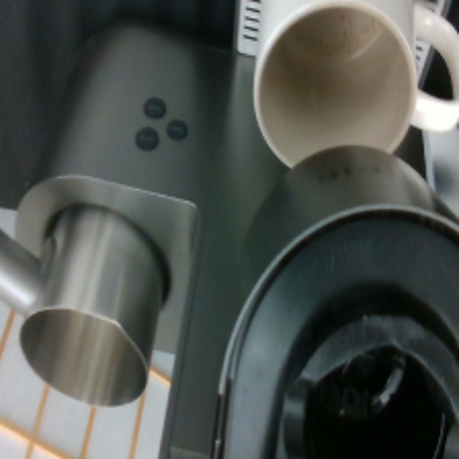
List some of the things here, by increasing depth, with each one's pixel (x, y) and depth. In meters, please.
black coffee machine: [310, 310]; 0.164 m
white mug: [330, 72]; 0.375 m

